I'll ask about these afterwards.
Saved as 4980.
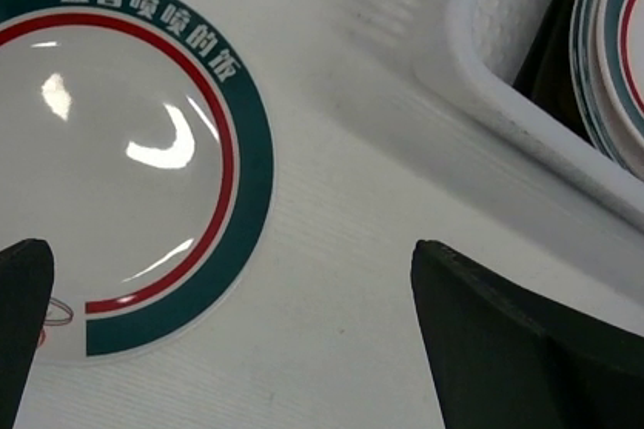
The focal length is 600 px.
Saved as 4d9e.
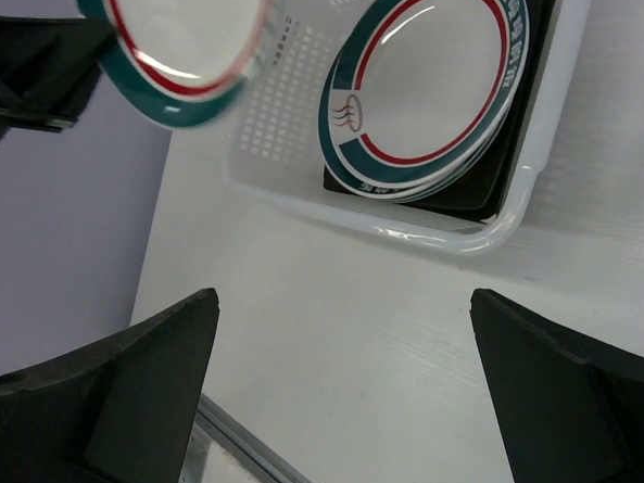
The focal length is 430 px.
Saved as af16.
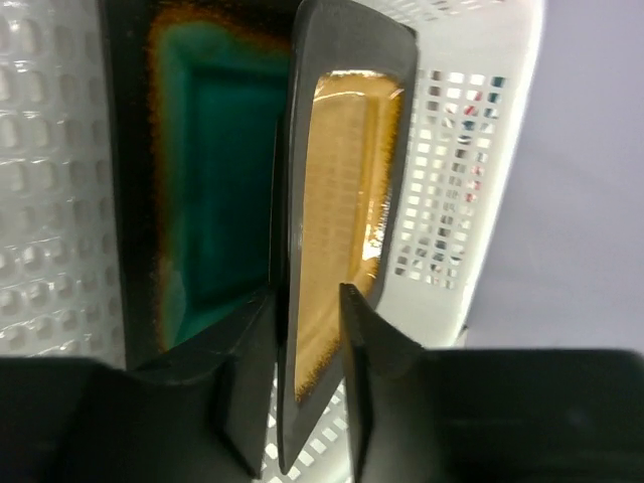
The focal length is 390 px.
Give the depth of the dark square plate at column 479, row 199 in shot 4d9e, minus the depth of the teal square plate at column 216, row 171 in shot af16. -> 145 millimeters.
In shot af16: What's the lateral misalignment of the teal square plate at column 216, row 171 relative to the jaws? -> Left 46 millimeters.
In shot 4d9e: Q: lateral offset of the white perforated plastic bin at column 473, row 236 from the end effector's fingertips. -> Right 83 millimeters.
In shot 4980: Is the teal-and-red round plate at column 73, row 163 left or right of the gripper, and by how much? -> Left 88 millimeters.
